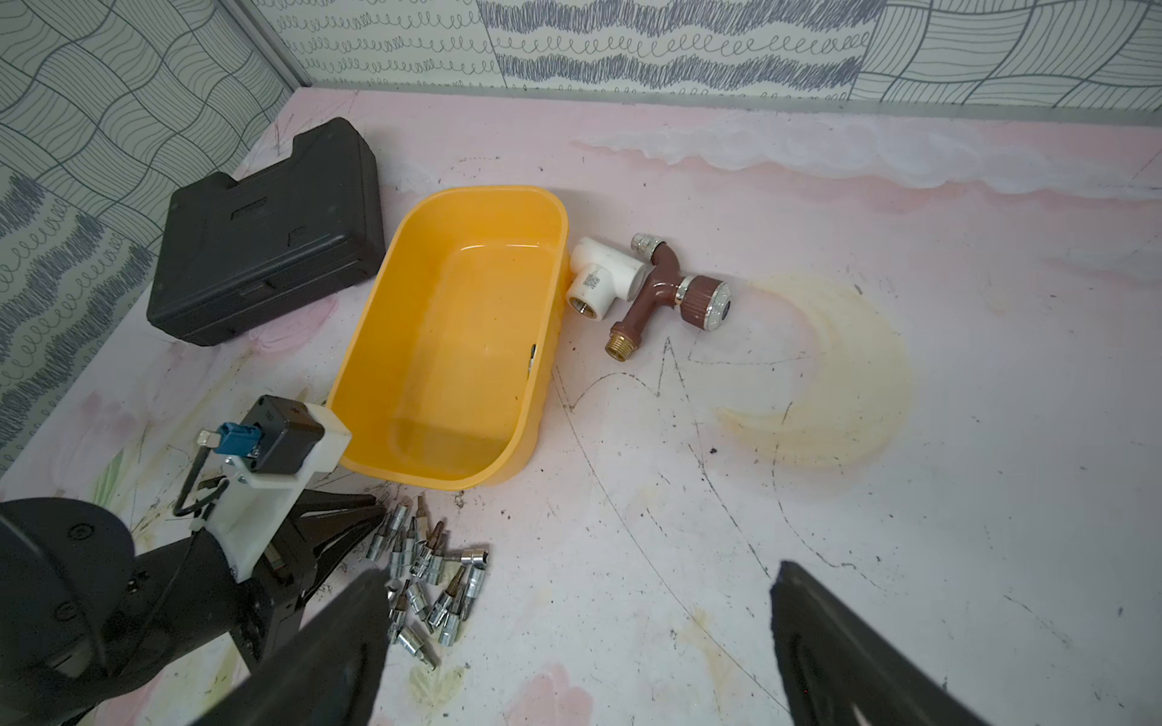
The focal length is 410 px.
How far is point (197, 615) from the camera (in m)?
0.22
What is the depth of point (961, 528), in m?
0.25
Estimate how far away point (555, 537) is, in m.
0.30
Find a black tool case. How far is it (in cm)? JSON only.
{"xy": [268, 240], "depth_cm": 40.7}
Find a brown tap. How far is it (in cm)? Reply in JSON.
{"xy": [699, 296], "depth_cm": 31.5}
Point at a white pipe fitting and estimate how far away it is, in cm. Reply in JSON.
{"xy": [610, 276], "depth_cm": 34.4}
